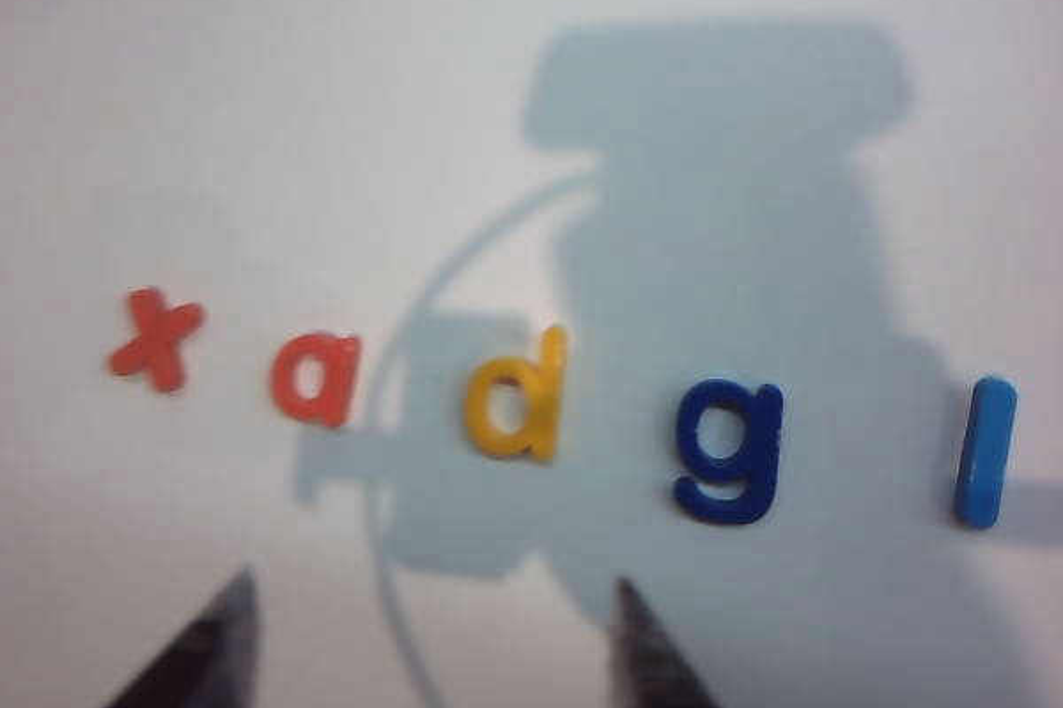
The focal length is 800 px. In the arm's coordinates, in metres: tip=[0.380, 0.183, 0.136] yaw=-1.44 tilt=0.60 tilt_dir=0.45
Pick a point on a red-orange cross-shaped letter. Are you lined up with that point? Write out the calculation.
Red-orange cross-shaped letter: at (151, 351)
Going straight down, the gripper lands at: (563, 444)
Offset right in the image ≈ -0.110 m
Offset up in the image ≈ 0.020 m
Image right, in the arm's axes = (cos(yaw), sin(yaw)) = (cos(-1.44), sin(-1.44)) = (0.130, -0.991)
Image up, in the arm's axes = (-sin(yaw), cos(yaw)) = (0.991, 0.130)
Move = offset right × image right + offset up × image up = -0.110 × (0.130, -0.991) + 0.020 × (0.991, 0.130) = (0.006, 0.112) m
Goal = tip + move = (0.380, 0.183) + (0.006, 0.112) = (0.386, 0.295) m
Length of the move = √(0.006² + 0.112²) = 0.112 m
Lined up (within 0.02 m)? 0.112 ≥ 0.02, so no
